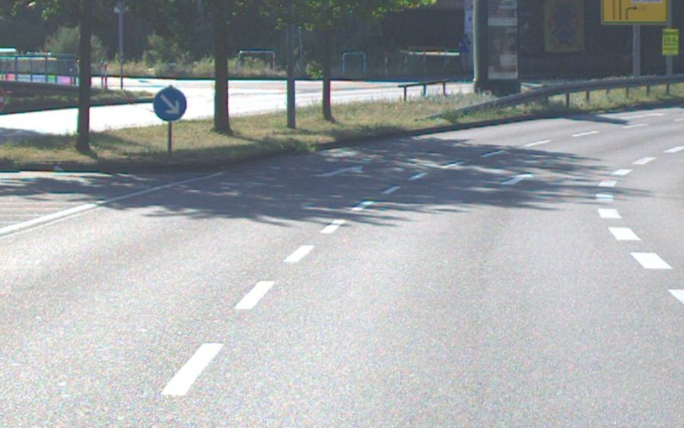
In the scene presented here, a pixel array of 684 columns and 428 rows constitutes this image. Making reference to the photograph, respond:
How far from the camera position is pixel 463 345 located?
731 inches

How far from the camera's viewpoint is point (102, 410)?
47.5ft

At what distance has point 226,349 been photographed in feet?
58.7

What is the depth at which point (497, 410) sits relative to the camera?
14.8 meters

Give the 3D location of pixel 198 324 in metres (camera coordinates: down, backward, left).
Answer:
(0.71, -19.49, 0.93)

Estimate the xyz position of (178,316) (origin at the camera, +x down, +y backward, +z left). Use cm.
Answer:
(69, -2026, 110)

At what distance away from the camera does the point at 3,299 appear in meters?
21.5

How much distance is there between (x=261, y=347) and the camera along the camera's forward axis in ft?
59.9

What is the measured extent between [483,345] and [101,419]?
4955 millimetres

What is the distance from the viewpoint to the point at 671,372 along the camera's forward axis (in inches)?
665

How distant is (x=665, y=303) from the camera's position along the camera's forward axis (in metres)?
22.4

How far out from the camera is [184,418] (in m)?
14.1

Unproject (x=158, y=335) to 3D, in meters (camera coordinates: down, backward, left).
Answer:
(0.75, -18.66, 1.14)
